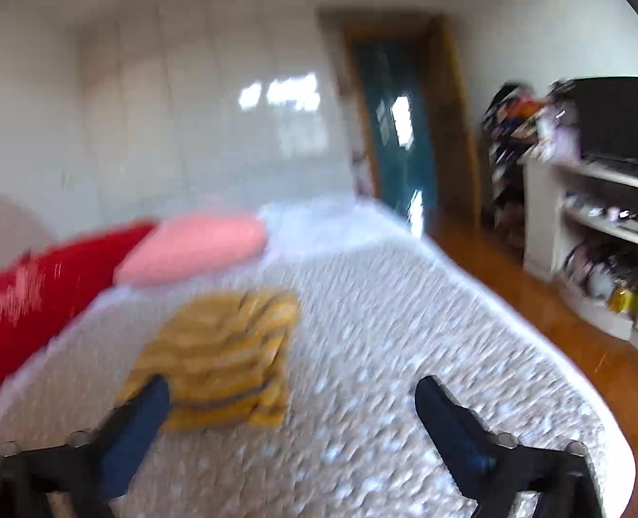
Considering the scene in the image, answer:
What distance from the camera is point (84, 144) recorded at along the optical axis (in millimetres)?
1509

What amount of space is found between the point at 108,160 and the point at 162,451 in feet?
6.967

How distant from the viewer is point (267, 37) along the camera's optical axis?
1.720 metres

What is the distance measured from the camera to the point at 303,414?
27.3 centimetres

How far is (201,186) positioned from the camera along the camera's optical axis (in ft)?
6.171

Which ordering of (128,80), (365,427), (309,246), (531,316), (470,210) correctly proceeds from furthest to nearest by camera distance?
1. (470,210)
2. (128,80)
3. (531,316)
4. (309,246)
5. (365,427)

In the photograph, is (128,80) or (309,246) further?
(128,80)

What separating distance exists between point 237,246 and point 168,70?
1.788 m

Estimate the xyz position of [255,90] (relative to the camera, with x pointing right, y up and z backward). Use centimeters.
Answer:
(-41.2, 119.5, -181.6)

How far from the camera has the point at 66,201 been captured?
131.2 cm

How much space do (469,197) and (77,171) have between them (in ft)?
9.958

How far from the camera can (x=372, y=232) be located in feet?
2.843

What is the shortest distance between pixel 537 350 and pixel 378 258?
0.423m

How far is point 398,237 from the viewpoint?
2.611 ft

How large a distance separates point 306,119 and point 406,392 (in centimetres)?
203.8

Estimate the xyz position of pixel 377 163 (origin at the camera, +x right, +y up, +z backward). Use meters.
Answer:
(0.572, 0.926, -2.763)

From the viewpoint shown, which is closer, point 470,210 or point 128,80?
point 128,80

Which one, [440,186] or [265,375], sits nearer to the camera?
[265,375]

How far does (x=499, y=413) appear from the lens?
0.222 meters

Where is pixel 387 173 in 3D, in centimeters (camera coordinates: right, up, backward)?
(69.7, 87.0, -286.8)

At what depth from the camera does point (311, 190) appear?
205.9 cm

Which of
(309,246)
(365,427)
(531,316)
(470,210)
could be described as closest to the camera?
(365,427)

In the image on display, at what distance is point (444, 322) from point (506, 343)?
9.8 centimetres
